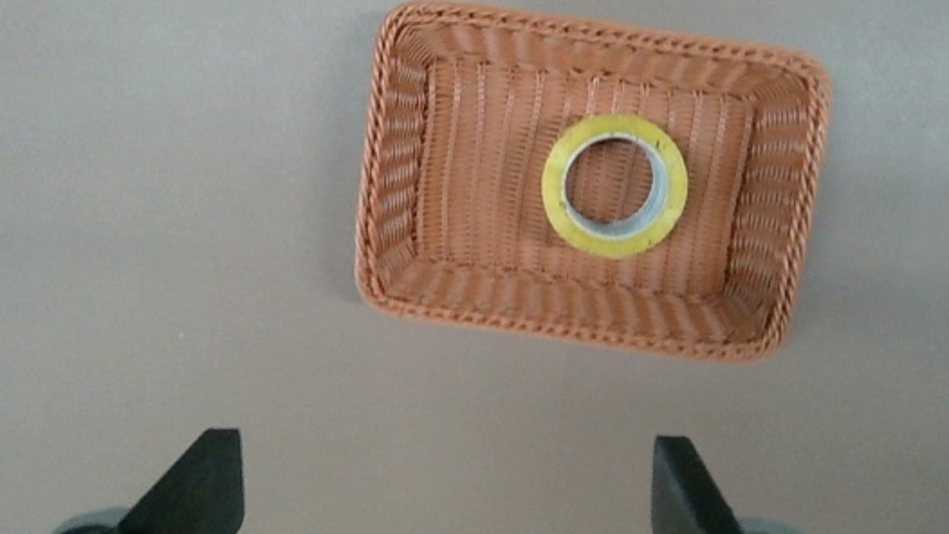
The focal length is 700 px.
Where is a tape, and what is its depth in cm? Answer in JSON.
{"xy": [637, 233], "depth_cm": 55.3}
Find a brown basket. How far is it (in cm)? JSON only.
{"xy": [477, 89], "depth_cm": 59.0}
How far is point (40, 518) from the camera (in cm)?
66.5
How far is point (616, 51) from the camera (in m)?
0.540
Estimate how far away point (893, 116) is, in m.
0.587
